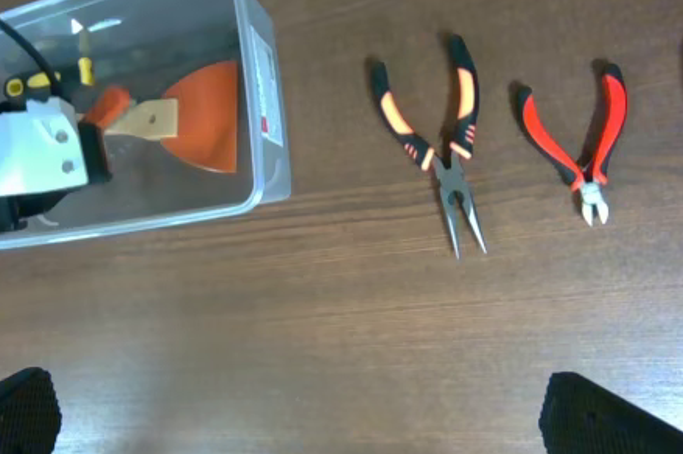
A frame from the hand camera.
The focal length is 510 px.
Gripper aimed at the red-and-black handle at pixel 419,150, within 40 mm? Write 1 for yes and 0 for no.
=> 0
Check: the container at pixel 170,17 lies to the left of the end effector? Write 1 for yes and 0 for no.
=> 1
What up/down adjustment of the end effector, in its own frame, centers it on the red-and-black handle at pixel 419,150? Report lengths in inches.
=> down: 1.8 in
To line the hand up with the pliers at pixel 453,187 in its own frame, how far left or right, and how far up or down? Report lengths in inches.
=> right: 4.5 in and down: 2.7 in
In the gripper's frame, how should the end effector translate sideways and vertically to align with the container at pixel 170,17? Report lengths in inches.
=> left: 4.3 in and up: 1.7 in
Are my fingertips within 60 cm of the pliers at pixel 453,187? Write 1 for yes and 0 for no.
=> 1
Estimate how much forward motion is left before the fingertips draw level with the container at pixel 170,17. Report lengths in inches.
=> 14.9 in
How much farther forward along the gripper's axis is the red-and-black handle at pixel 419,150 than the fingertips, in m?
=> 0.298 m
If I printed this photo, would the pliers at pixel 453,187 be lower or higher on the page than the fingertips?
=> higher
